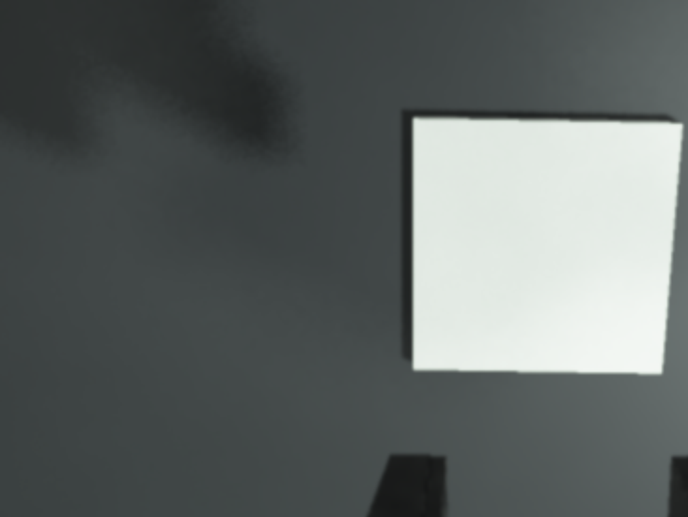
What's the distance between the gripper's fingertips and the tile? It's 10.4 cm.
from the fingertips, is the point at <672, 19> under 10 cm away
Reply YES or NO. NO.
